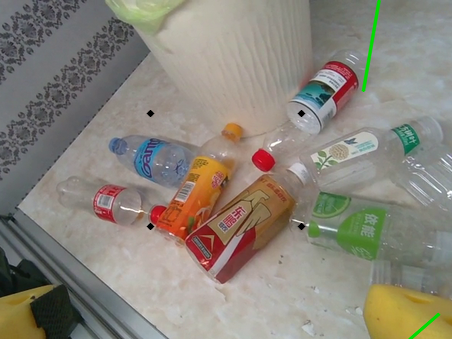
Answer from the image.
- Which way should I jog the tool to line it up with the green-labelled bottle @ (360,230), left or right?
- right
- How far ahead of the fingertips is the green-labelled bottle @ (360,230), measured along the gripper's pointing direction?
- 19.0 cm
